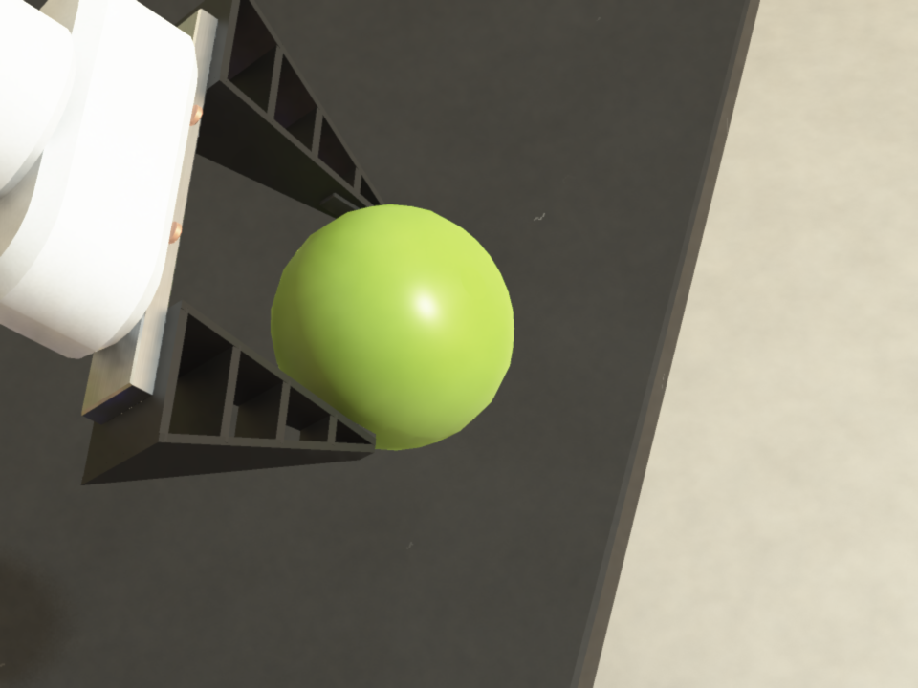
Question: Depth-wise, the surface at [294, 213] or the surface at [224, 577]: which comes first?
(a) the surface at [224, 577]
(b) the surface at [294, 213]
Answer: (a) the surface at [224, 577]

Question: How far back from the lens is the surface at [185, 345]?
(a) 0.241 meters
(b) 0.157 meters
(c) 0.371 meters
Answer: (c) 0.371 meters

Question: What distance separates the surface at [882, 287] from the surface at [723, 17]?
(a) 0.579 meters
(b) 0.395 meters
(c) 1.240 meters
(d) 0.847 meters
Answer: (d) 0.847 meters

Question: The surface at [294, 213] is how far from the surface at [224, 577]?
(a) 0.201 meters
(b) 0.028 meters
(c) 0.104 meters
(d) 0.054 meters
Answer: (a) 0.201 meters

